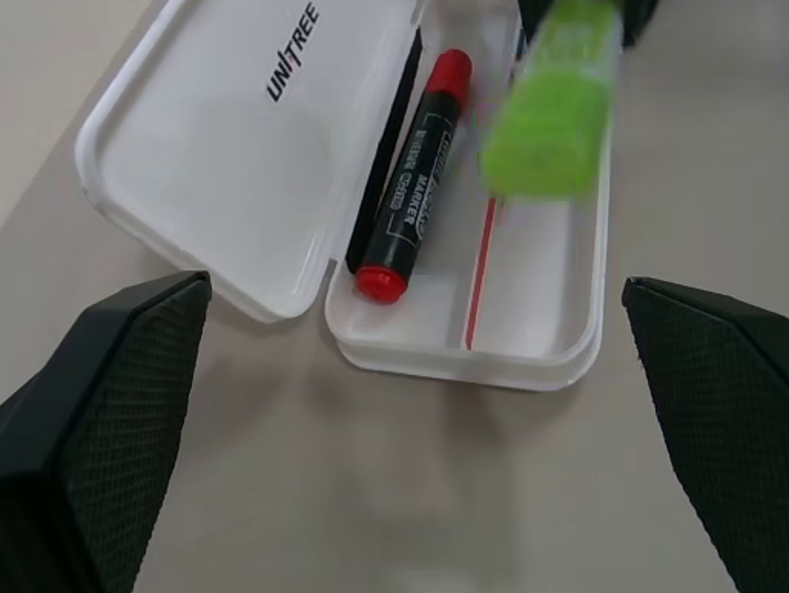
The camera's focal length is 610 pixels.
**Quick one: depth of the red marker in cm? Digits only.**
24.0

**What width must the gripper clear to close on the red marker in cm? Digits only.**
1.8

